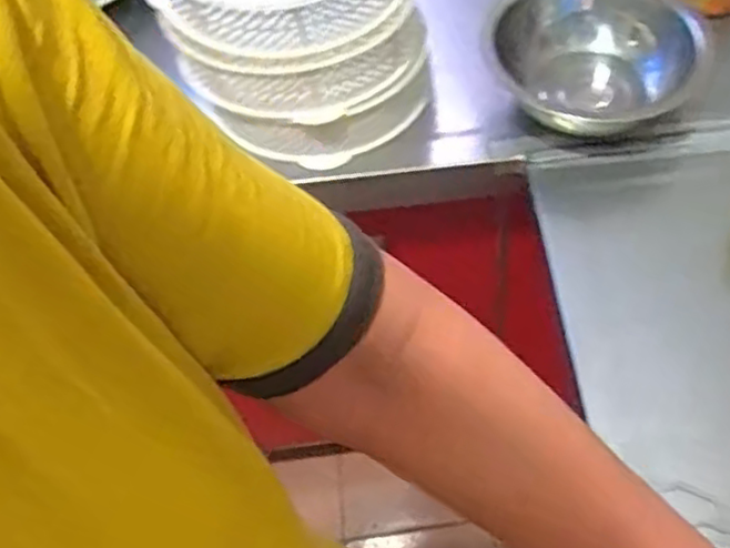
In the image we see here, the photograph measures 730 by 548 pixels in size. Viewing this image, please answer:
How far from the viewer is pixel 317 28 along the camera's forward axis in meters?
0.69

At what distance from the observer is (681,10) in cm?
72.9

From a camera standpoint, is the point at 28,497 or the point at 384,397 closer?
the point at 28,497

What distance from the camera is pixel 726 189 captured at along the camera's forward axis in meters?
0.69

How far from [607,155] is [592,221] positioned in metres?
0.06

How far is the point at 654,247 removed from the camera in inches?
27.88

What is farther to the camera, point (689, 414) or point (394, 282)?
point (689, 414)

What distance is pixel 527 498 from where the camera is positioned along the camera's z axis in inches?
12.30

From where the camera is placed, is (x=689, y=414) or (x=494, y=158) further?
(x=494, y=158)

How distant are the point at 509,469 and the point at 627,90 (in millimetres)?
585

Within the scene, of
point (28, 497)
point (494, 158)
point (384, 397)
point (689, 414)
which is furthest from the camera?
point (494, 158)

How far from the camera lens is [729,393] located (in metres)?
0.65

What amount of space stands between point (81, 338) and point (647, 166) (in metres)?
0.61

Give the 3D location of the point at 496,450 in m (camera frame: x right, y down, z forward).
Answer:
(0.057, 0.076, 0.314)

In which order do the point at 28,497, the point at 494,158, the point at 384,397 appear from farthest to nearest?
the point at 494,158 → the point at 384,397 → the point at 28,497

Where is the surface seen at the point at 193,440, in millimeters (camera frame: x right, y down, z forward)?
(-55, 57, 260)

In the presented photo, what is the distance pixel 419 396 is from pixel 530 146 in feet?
1.59

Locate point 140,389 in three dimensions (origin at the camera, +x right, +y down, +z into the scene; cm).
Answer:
(-6.7, 3.7, 24.5)

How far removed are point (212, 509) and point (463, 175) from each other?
1.855 ft

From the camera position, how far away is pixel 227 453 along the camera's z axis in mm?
273

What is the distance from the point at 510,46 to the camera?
82.4 centimetres

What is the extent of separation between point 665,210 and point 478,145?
19.6cm

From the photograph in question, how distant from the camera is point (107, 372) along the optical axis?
0.772 ft
